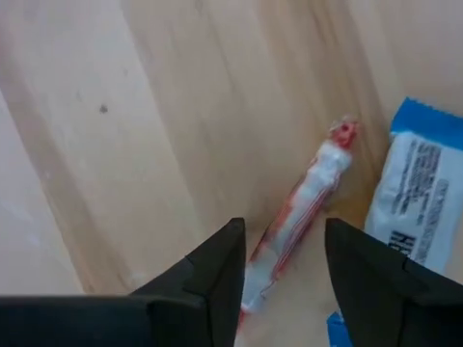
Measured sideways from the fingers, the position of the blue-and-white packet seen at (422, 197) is 4.7 centimeters right.
